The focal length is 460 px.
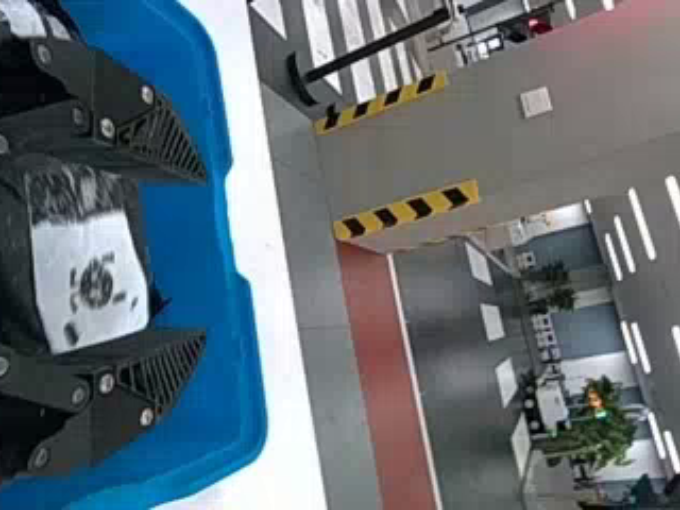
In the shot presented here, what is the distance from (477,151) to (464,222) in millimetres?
531

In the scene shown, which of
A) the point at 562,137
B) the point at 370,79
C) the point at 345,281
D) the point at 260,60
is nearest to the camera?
the point at 562,137

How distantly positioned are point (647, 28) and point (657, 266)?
21.312ft

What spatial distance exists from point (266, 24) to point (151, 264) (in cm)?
253.0

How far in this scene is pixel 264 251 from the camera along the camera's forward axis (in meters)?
0.491

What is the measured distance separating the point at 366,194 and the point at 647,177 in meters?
1.500

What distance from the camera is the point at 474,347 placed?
5504 millimetres

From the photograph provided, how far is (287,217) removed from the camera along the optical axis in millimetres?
2136

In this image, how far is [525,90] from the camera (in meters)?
2.185

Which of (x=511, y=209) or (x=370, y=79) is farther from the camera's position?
(x=370, y=79)

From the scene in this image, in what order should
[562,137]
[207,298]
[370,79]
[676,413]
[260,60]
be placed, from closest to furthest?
[207,298]
[562,137]
[260,60]
[370,79]
[676,413]

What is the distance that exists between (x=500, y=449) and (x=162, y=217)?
5836mm

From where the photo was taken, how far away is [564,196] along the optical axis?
2.486 metres

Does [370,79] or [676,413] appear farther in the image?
[676,413]

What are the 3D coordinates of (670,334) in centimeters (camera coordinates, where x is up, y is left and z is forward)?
(-135.0, -558.8, 753.7)

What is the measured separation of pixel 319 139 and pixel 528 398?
770.8 centimetres

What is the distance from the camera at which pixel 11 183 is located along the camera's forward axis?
201mm

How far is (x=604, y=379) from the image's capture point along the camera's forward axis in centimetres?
976.4

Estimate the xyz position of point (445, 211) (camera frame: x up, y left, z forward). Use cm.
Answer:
(22.3, -53.8, 233.9)

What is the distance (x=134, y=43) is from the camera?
13.39 inches

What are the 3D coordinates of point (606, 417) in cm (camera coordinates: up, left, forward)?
(-293.0, -479.8, 807.8)

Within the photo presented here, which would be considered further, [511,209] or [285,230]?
[511,209]

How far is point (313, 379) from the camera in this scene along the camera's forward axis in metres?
1.963
